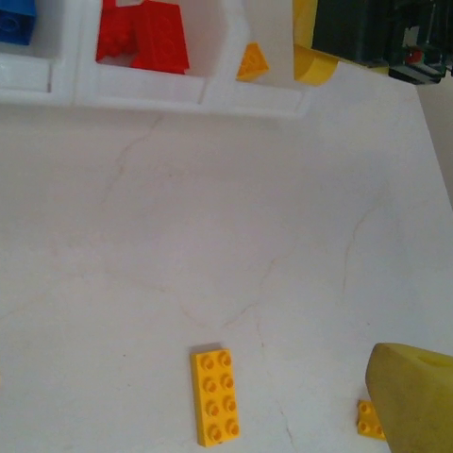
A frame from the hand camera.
The gripper is lined up with the lego at (217, 422) once it moves 2.8 centimetres to the right and 17.2 centimetres down.
The up/down offset of the yellow brick at (368, 424) from the tool axis, in the gripper frame, is 24.7 centimetres down.
I need to move sideways to line up with the yellow brick at (368, 424), and the move is 18.0 centimetres to the right.
